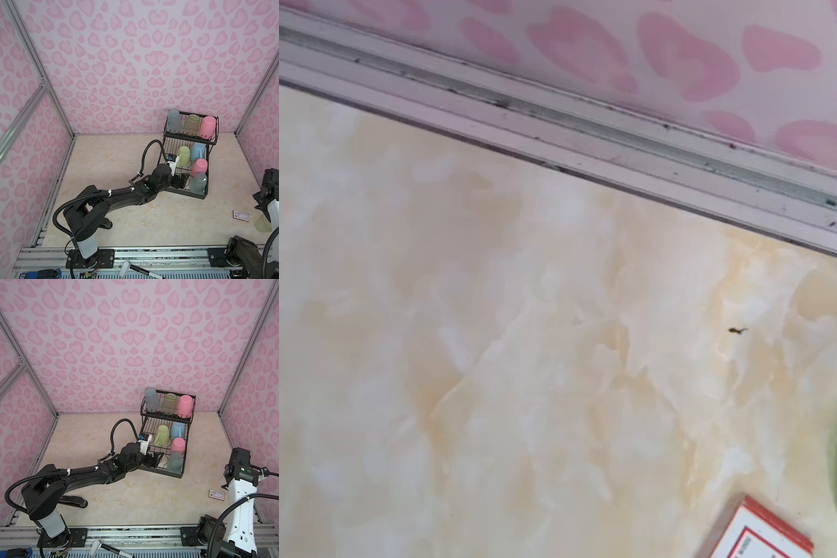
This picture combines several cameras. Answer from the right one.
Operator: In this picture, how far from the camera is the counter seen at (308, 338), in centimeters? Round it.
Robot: 33 centimeters, roughly.
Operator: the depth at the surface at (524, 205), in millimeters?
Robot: It's roughly 308 millimeters from the lens.
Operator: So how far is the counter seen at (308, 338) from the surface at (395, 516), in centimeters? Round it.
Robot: ~10 centimeters
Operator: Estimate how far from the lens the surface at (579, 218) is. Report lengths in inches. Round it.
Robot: Approximately 12 inches.
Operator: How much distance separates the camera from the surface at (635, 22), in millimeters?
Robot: Estimated at 274 millimeters.
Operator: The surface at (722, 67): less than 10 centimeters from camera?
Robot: No.
